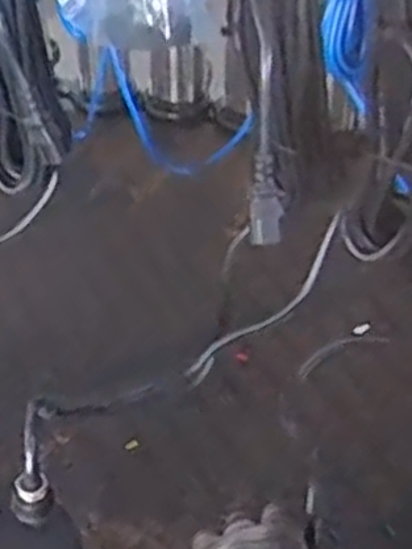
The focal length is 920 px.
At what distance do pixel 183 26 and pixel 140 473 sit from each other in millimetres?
537

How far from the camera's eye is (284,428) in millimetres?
1072

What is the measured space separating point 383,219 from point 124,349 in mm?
470

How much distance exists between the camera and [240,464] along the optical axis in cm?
107.4

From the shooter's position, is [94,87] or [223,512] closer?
[223,512]

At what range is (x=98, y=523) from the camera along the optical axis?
95.5 centimetres

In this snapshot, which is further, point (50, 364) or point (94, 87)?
point (94, 87)

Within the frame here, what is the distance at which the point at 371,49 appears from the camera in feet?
2.053

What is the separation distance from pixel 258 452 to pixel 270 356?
0.115m

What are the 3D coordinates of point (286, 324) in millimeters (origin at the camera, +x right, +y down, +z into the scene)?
(95, 60, 1123)

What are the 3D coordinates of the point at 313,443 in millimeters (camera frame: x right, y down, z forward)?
(120, 189, 1054)

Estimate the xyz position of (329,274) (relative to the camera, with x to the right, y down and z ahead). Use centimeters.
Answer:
(15.6, 0.0, 119.3)

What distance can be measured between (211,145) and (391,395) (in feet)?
2.199

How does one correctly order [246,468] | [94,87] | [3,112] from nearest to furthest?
1. [3,112]
2. [246,468]
3. [94,87]

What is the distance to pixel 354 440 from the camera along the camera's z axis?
1.027m

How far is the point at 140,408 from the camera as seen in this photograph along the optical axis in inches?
42.19

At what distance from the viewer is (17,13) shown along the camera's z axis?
2.363 ft

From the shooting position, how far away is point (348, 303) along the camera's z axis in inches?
48.23

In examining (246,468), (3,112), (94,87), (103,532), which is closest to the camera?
(3,112)

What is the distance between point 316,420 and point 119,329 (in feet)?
0.954

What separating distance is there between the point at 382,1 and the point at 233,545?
34.8cm

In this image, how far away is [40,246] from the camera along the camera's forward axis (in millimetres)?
1221

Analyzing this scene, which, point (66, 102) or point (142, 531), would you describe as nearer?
point (142, 531)
